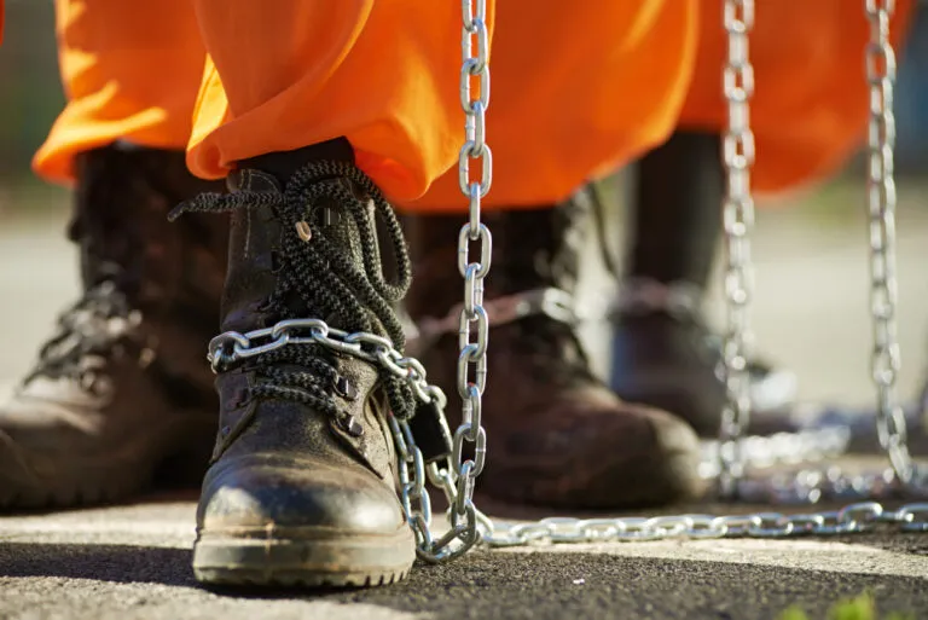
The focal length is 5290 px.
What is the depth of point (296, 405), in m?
2.62
